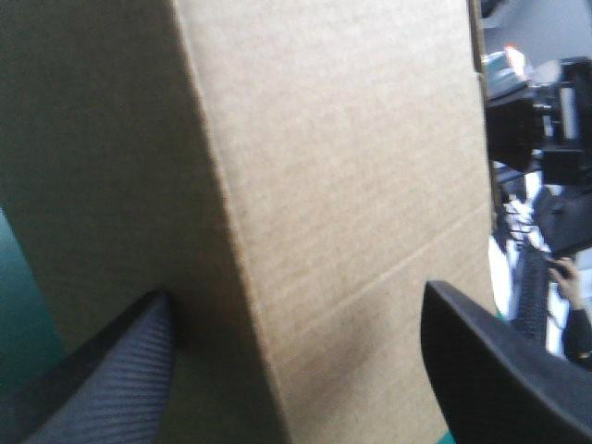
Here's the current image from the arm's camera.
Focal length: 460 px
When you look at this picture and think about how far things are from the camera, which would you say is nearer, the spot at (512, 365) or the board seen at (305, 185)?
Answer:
spot at (512, 365)
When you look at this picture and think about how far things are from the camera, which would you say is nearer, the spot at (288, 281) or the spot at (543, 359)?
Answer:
spot at (543, 359)
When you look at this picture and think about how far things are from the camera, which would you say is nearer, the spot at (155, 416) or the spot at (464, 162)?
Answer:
spot at (155, 416)
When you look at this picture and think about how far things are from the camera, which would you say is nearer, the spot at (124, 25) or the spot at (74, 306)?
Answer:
spot at (124, 25)
